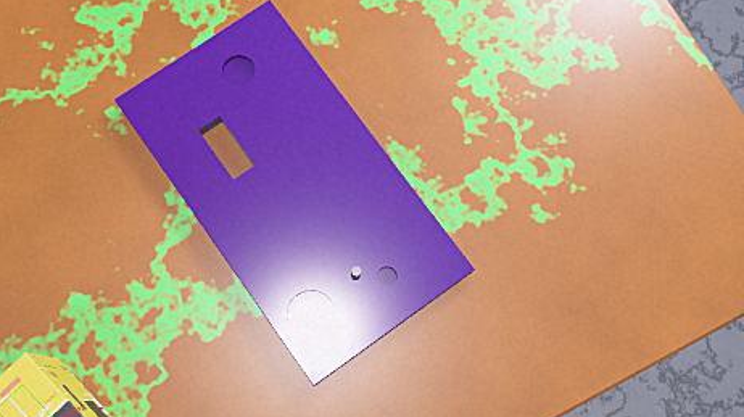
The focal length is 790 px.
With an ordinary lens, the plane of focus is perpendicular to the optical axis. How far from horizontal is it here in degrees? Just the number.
15
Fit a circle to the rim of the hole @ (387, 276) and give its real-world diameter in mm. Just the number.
11
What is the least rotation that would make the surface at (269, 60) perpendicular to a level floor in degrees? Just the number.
90
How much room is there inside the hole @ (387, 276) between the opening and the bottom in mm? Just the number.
5
